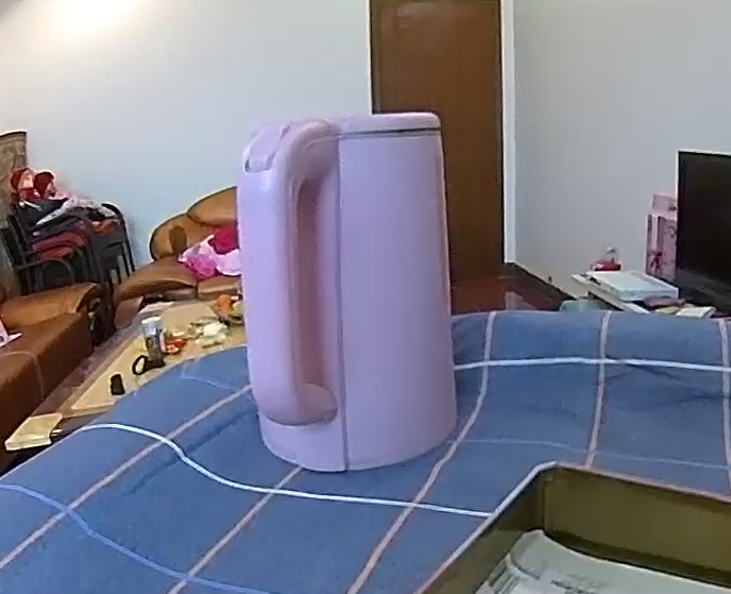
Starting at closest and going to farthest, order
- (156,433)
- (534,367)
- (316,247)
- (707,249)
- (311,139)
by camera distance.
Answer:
(311,139) → (316,247) → (156,433) → (534,367) → (707,249)

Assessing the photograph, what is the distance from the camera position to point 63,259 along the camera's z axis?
365.0 cm

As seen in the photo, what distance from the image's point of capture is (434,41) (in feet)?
13.877

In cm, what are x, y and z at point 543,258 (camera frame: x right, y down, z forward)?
(109.3, -26.2, 397.7)

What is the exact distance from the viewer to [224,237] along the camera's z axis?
11.738ft

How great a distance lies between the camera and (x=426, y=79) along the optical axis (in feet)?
14.028

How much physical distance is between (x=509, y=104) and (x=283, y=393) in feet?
14.415

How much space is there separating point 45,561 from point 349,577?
6.37 inches

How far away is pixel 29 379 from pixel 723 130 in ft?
8.922

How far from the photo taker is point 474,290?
425.7cm

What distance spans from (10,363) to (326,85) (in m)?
2.695

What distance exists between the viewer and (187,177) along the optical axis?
4192 mm

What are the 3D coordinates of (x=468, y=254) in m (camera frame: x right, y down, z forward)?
(0.703, -0.305, 4.533)

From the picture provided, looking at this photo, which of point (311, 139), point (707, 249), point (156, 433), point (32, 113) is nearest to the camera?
point (311, 139)

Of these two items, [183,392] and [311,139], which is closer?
[311,139]

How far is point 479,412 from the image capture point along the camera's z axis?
0.457 meters

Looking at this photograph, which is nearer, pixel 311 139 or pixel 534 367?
pixel 311 139

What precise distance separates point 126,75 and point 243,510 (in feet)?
14.178

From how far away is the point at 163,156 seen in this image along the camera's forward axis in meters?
4.143

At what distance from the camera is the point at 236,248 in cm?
352.6

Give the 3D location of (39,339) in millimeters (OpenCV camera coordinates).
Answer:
(-1453, 97, 2650)

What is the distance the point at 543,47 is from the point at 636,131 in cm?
132.4

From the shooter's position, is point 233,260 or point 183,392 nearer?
point 183,392
